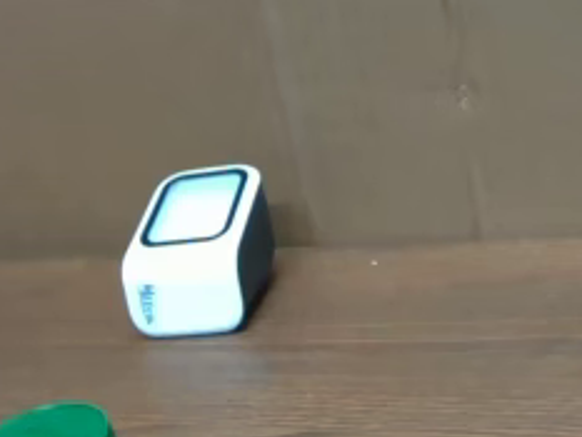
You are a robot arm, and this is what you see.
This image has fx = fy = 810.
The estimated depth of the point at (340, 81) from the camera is 64.6 cm.
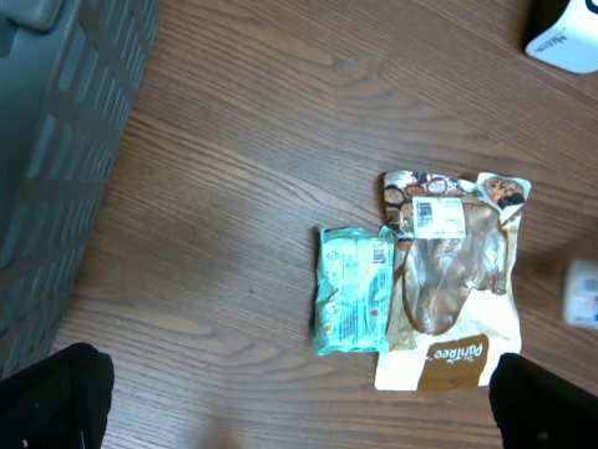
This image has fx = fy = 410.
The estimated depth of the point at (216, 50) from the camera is 37.0 cm.
